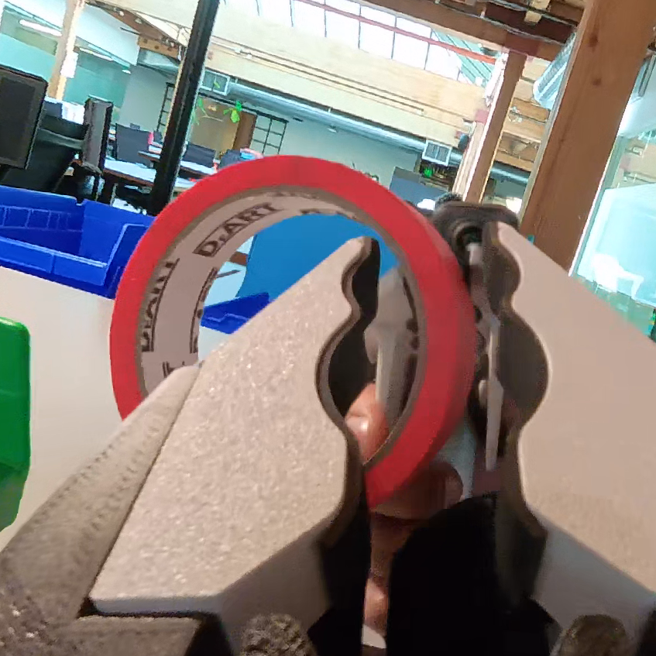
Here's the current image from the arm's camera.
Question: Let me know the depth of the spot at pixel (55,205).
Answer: The camera is 100.6 centimeters from the spot at pixel (55,205).

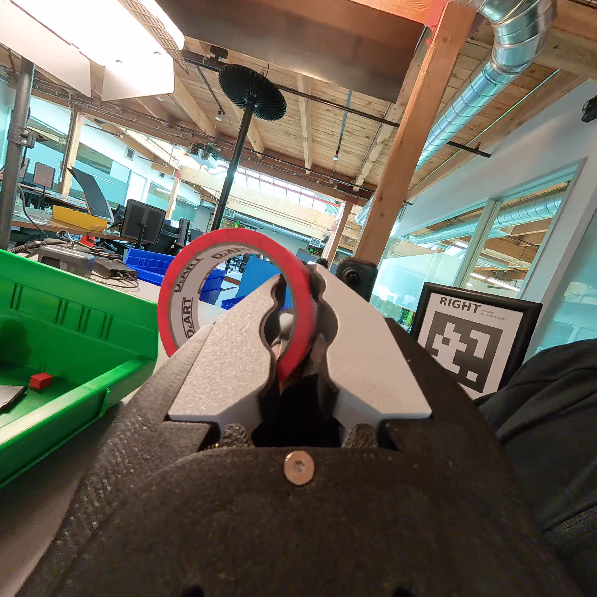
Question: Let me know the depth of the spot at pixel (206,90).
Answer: The camera is 434.1 centimeters from the spot at pixel (206,90).

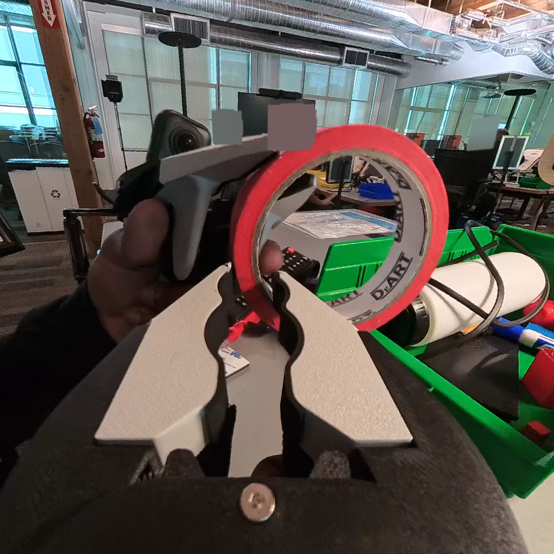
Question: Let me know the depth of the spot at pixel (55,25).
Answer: The camera is 216.1 centimeters from the spot at pixel (55,25).

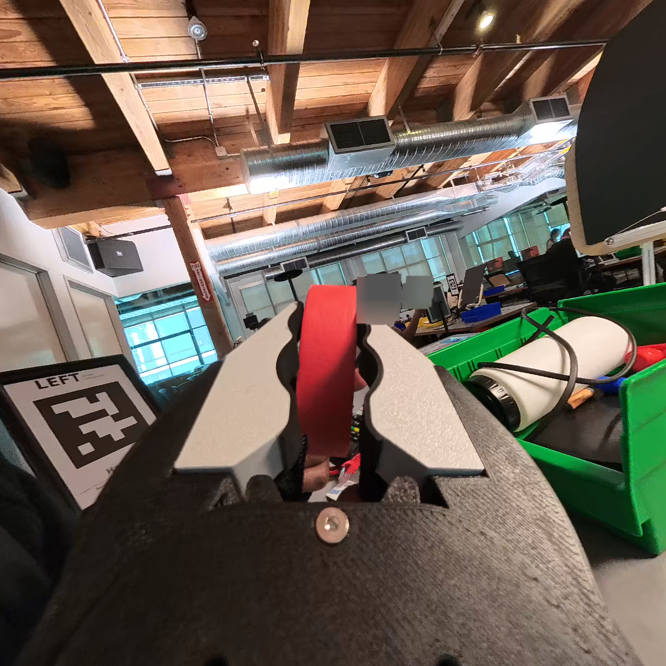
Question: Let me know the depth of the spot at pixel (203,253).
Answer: The camera is 397.0 centimeters from the spot at pixel (203,253).

